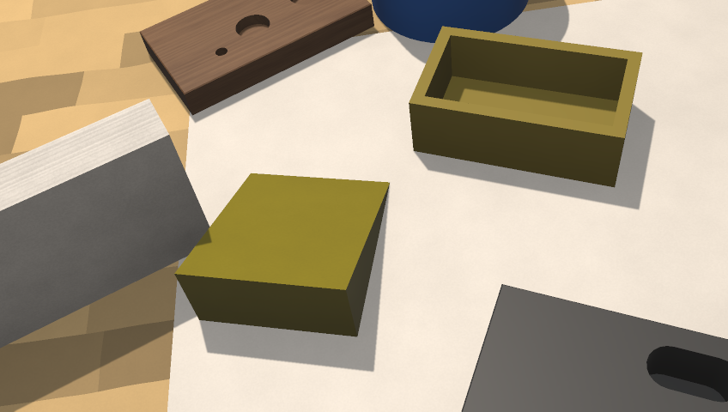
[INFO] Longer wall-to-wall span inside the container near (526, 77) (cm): 7.7
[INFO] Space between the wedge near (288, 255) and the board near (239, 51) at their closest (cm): 5.1
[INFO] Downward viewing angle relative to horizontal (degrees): 51
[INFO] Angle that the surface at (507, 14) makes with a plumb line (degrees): 1
